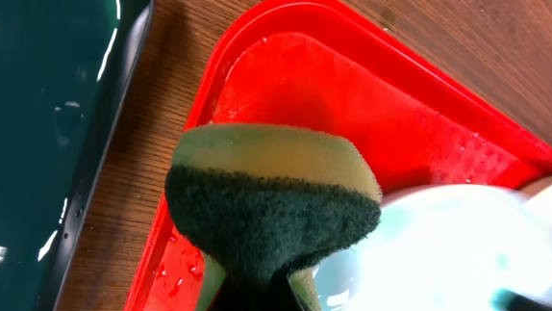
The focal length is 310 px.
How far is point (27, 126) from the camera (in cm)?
12.0
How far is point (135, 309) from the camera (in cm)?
16.5
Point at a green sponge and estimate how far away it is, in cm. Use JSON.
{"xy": [272, 192], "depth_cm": 7.4}
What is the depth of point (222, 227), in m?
0.076
